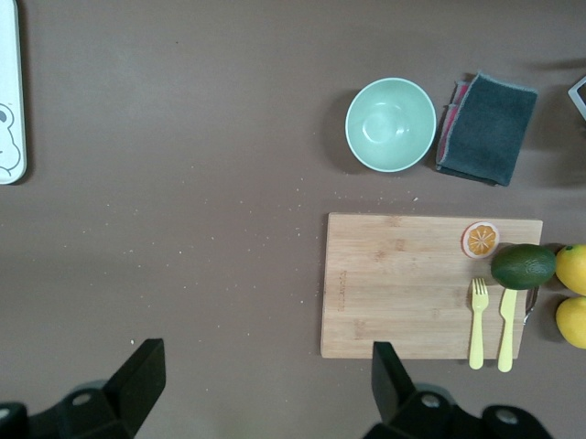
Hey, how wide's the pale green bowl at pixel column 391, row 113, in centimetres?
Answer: 11.6
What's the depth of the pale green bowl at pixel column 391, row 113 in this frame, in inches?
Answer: 19.3
